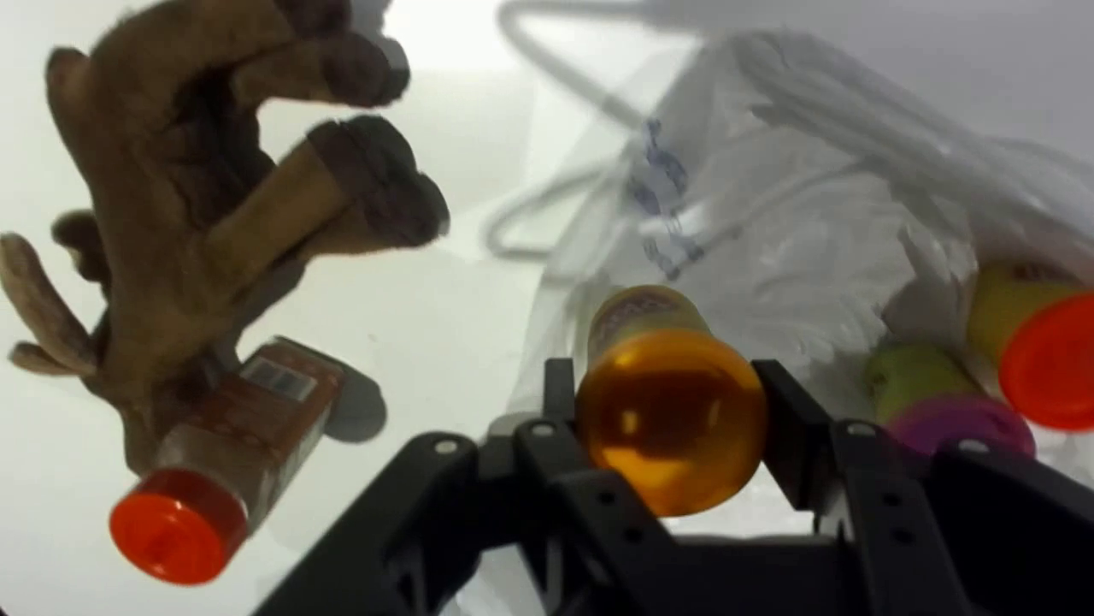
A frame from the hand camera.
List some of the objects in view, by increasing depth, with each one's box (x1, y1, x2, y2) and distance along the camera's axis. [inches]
spice bottle: [866, 344, 1035, 457]; 9.1 in
brown work glove: [0, 0, 448, 473]; 9.1 in
clear plastic bag: [457, 31, 1094, 614]; 9.7 in

